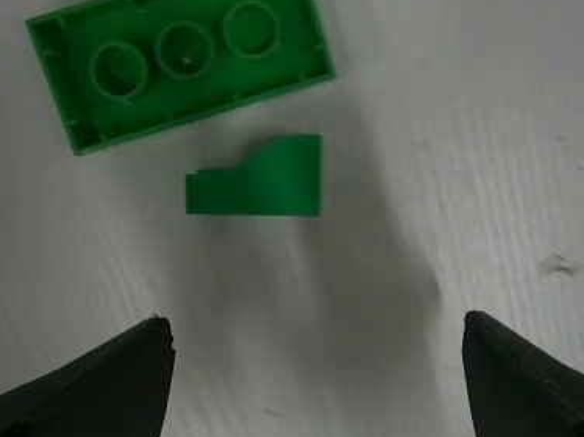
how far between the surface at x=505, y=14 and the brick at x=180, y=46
3.1 inches
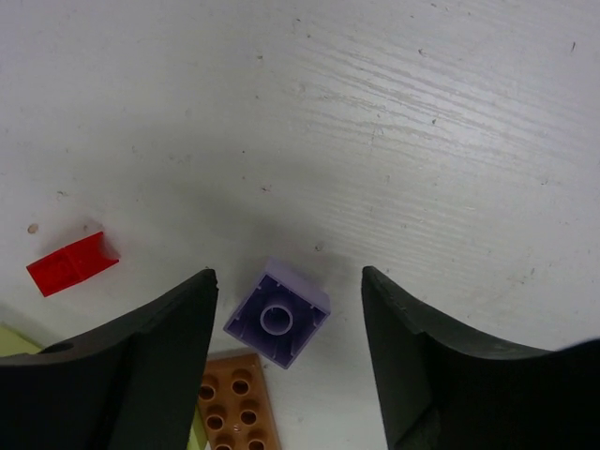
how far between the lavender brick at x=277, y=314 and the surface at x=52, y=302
4.3 inches
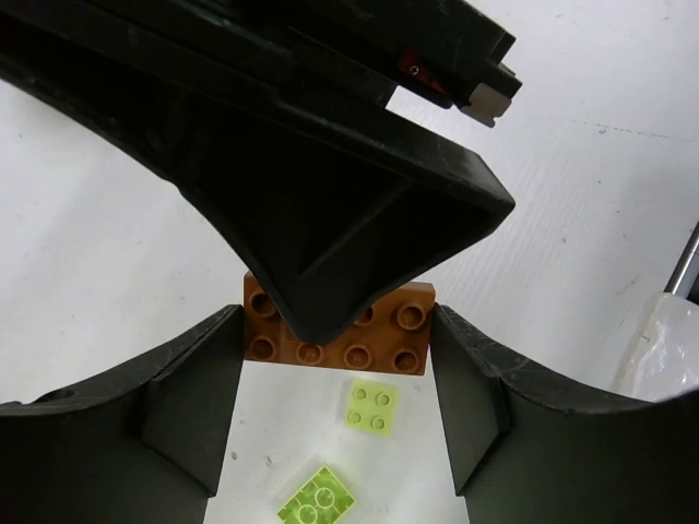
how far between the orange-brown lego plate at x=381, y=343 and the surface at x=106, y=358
11.3 inches
